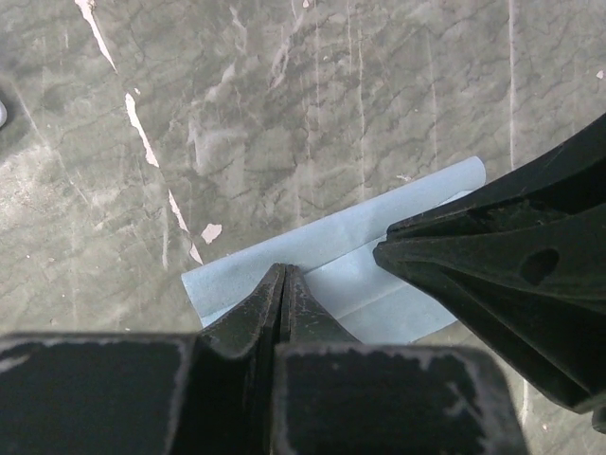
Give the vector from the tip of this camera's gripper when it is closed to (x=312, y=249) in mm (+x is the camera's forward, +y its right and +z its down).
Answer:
(4, 3, -11)

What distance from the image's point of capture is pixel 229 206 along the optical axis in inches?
5.98

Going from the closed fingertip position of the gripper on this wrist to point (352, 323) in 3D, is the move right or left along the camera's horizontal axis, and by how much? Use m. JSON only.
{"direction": "right", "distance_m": 0.020}

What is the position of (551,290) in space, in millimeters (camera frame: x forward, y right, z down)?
(72, 49, 12)

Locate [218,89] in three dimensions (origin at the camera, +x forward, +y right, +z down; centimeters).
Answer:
(15.2, -3.4, -5.8)

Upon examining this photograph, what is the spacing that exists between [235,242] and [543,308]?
10.7 cm

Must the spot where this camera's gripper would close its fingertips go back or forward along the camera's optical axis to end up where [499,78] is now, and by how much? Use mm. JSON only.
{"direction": "forward", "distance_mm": 23}

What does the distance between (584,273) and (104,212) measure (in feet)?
0.495

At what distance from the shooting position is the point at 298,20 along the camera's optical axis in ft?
0.516

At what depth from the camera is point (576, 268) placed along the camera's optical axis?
0.226 feet

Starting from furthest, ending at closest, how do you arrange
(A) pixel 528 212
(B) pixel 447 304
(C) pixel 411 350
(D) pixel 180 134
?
(D) pixel 180 134 → (B) pixel 447 304 → (A) pixel 528 212 → (C) pixel 411 350

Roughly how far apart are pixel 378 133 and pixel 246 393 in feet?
0.445

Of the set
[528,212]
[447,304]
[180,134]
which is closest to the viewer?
[528,212]

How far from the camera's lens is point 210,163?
151 millimetres

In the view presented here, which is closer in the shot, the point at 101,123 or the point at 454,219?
the point at 454,219

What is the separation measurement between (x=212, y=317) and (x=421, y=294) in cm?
8.9

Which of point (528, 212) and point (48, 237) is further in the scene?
point (48, 237)

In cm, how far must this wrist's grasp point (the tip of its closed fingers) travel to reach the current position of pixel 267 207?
3.3

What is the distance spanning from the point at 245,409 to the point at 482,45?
7.34 inches

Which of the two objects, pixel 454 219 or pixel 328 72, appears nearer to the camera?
pixel 454 219

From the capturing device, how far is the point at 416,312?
0.528ft

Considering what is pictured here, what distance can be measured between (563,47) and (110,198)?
0.219 metres

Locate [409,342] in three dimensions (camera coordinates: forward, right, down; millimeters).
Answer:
(161, 47, 49)

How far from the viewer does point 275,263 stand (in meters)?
0.143

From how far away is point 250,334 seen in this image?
81 mm

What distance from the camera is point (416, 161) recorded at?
0.165 metres

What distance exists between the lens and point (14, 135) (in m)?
0.139
